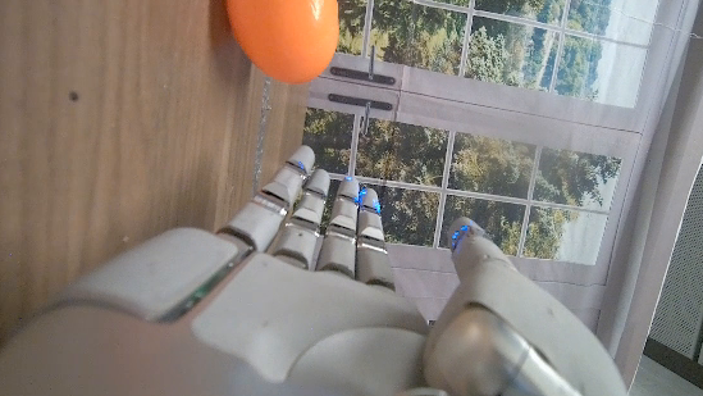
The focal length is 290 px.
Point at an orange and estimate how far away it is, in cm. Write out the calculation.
Position in the image: (281, 18)
Edges: (231, 24), (338, 24)
Size in pixels = 338 - 231 = 107 px
Actual size ≈ 7.0 cm
Depth = focal length * actual size / size in pixels = 290 * 7.0 / 107 = 19.0 cm
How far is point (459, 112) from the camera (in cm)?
60.1
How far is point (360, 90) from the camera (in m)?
0.572
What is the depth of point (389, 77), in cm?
57.5
